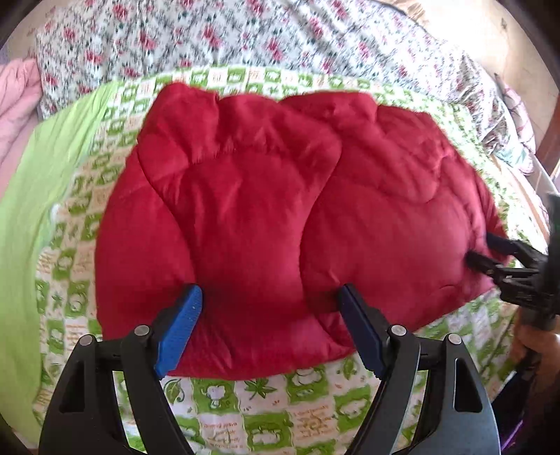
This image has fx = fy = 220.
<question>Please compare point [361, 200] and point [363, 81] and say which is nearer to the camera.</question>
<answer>Point [361, 200].</answer>
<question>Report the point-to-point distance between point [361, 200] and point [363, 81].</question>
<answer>0.497 m.</answer>
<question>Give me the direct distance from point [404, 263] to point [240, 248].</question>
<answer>0.106 m.</answer>
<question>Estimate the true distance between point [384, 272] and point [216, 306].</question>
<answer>0.103 m.</answer>
